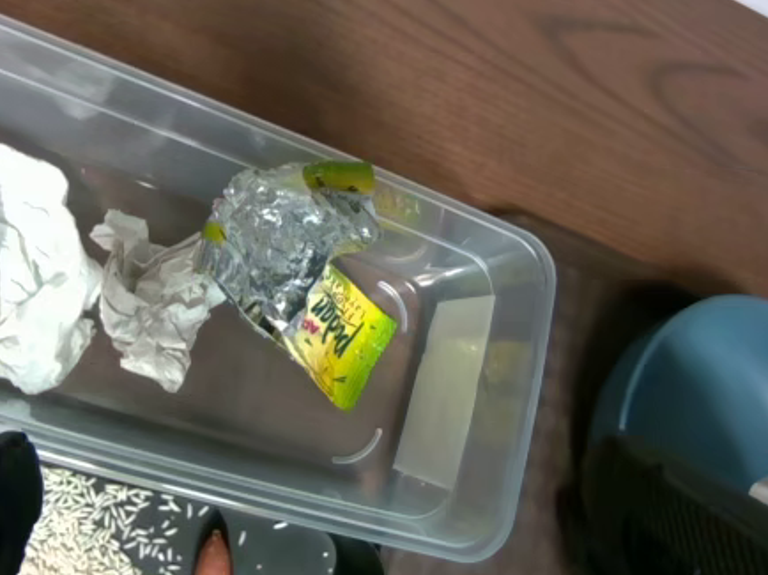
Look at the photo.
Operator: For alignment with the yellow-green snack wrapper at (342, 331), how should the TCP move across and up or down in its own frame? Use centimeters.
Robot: Right 1.8 centimeters, down 9.3 centimeters.
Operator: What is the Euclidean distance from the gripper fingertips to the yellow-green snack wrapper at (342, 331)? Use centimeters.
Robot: About 20.4 centimeters.
